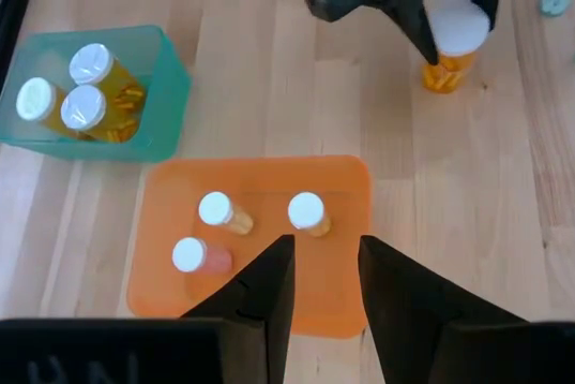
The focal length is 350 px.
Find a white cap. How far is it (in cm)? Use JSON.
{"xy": [82, 107], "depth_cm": 33.3}
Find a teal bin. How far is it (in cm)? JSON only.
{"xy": [139, 44], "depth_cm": 36.5}
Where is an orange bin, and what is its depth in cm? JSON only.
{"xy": [261, 181], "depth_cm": 31.6}
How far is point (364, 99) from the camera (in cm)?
34.3
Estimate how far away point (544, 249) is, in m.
0.272
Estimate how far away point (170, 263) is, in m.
0.327
